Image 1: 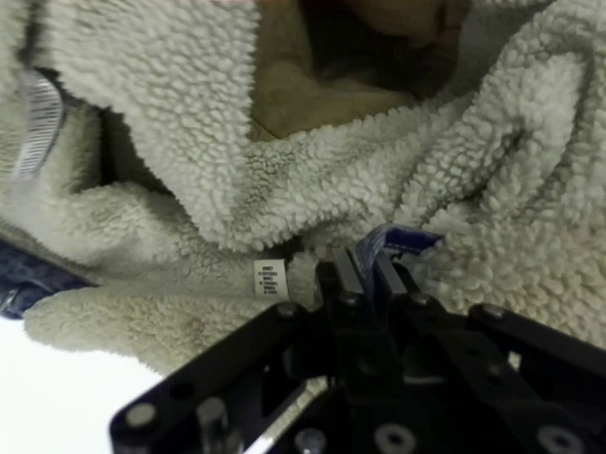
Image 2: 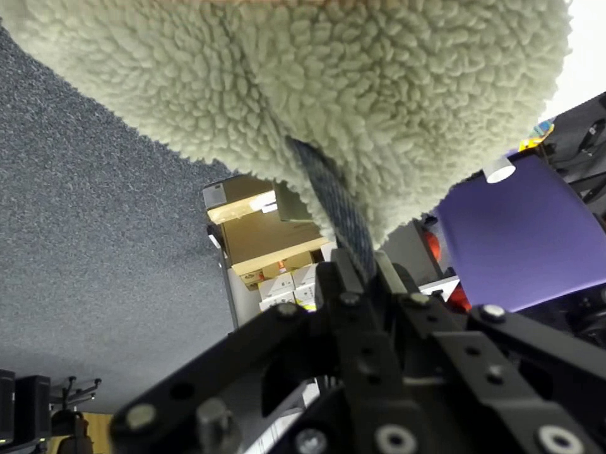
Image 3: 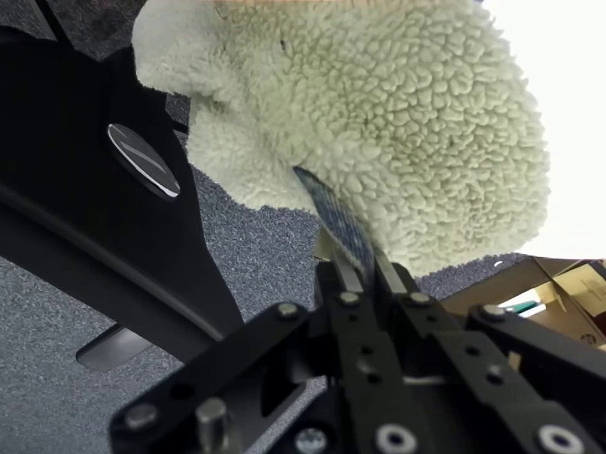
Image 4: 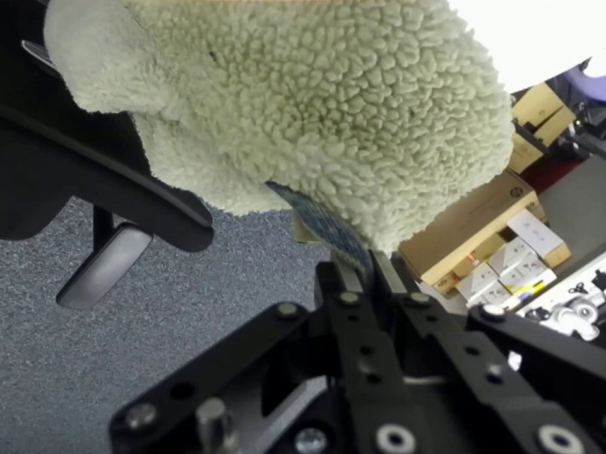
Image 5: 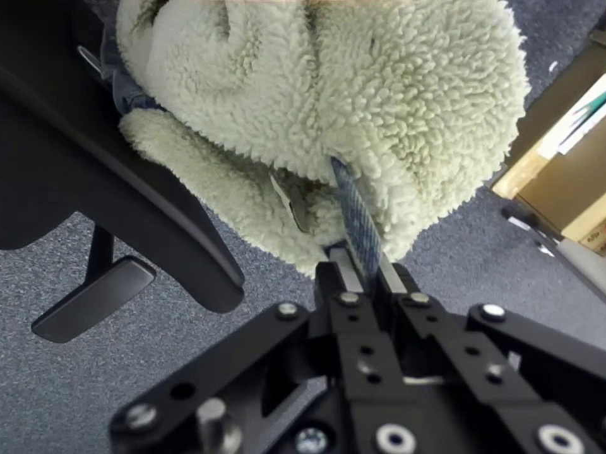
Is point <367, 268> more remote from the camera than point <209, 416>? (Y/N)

Y.

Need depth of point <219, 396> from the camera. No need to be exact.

Approximately 9 cm.

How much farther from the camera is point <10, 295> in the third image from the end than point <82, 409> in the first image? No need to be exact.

115 cm.

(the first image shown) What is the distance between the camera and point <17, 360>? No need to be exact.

Approximately 43 cm.

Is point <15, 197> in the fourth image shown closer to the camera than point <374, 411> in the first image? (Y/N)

N.

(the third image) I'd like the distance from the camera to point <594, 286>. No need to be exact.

Approximately 186 cm.

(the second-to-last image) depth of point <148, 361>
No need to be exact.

Approximately 233 cm.

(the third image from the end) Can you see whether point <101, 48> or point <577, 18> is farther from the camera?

Point <101, 48>.

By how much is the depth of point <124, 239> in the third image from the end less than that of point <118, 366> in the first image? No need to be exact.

6 cm.

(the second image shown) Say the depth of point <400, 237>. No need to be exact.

Approximately 248 cm.

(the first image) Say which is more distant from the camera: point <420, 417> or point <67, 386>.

Point <67, 386>.

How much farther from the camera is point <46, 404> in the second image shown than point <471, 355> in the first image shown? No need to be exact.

389 cm.

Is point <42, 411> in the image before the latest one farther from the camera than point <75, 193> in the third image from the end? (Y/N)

Y.

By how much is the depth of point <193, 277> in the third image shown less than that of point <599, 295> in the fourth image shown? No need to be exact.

162 cm.

